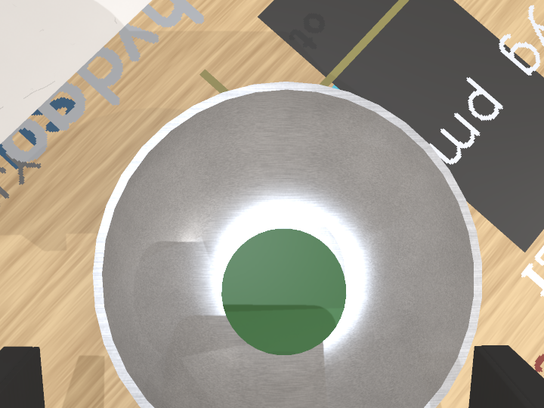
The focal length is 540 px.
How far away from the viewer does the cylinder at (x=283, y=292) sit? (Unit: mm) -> about 175 millimetres
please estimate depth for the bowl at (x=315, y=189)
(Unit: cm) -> about 23 centimetres
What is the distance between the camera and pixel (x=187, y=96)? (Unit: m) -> about 0.23 metres
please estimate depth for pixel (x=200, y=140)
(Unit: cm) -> about 20 centimetres
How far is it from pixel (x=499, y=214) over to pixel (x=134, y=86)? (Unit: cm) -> about 17 centimetres
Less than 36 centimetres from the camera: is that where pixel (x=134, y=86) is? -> yes
